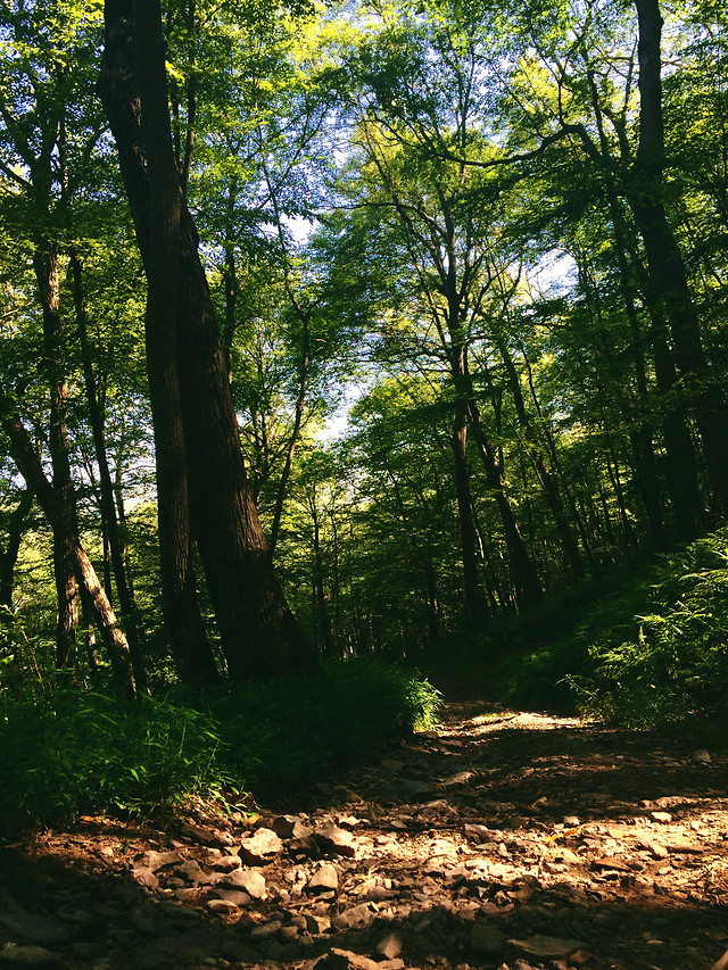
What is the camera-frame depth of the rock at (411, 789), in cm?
403.9
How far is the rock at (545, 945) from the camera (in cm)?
198.5
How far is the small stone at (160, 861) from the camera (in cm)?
261.0
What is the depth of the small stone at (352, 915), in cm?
231.4
